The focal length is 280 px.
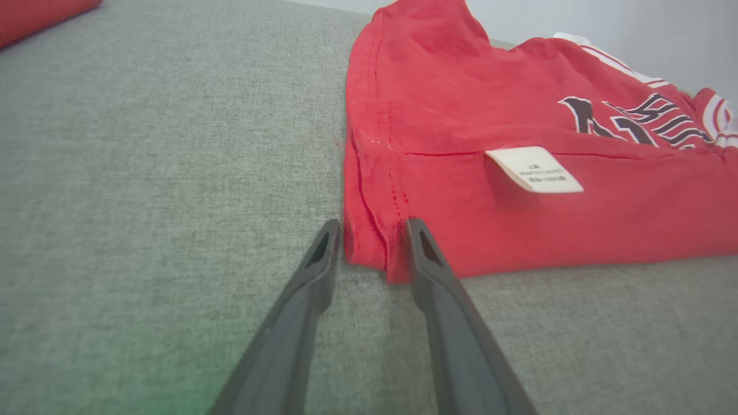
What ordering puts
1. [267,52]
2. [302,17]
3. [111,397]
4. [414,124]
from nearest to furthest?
[111,397], [414,124], [267,52], [302,17]

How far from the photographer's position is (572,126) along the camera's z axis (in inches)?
6.92

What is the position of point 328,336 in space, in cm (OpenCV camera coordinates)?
(-1.3, 3.6, 8.4)

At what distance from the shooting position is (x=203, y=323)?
0.256 feet

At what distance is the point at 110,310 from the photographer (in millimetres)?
74

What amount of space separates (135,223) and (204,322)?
42 mm

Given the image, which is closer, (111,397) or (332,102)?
(111,397)

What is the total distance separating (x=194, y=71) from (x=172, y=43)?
34 millimetres

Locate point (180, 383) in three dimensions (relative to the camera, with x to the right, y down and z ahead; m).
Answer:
(-0.050, 0.044, 0.070)

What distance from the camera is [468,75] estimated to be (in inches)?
7.72

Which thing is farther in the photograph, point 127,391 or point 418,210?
point 418,210

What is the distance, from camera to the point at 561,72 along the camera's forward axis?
226 millimetres

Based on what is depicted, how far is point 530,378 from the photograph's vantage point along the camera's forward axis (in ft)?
0.302

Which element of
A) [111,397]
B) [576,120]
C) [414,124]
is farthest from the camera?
[576,120]

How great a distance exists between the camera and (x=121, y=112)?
111 mm

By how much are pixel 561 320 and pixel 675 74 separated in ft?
2.930

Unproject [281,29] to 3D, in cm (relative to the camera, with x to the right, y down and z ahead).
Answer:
(-6.3, -13.2, 18.9)

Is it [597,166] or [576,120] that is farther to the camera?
[576,120]

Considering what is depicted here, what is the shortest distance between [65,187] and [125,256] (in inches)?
1.46

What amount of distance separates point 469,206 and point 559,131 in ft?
0.273

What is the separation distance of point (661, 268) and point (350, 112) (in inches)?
7.29

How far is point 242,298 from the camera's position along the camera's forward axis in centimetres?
8.4

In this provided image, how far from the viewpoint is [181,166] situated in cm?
10.3
